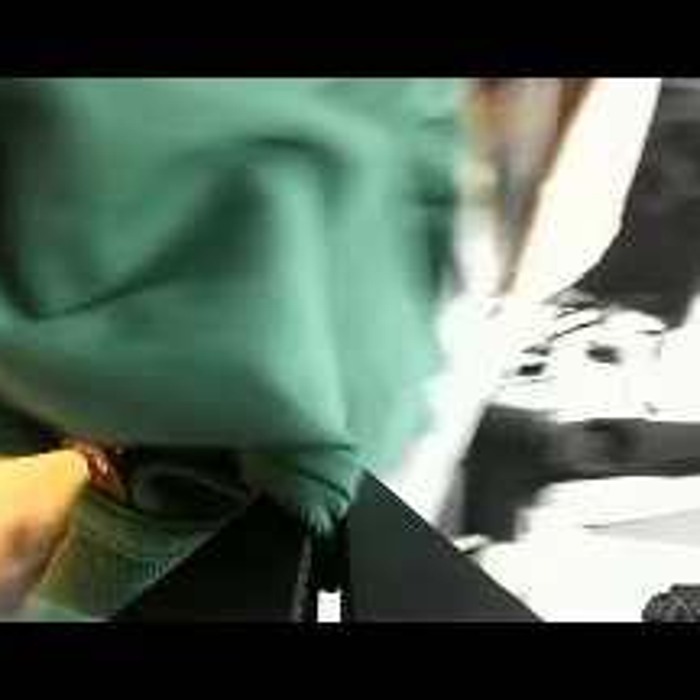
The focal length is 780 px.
Prompt: The spot at (494, 322) and the spot at (520, 432): which is further from the camera?
Response: the spot at (494, 322)

Prompt: What depth does the camera see the spot at (513, 128) at?
Response: 69.5 cm

Prompt: I want to know how far the spot at (494, 422) is from the camera.
Response: 71.6 cm

Prompt: What's the range from the camera to the spot at (458, 322)?
Response: 66.6 cm

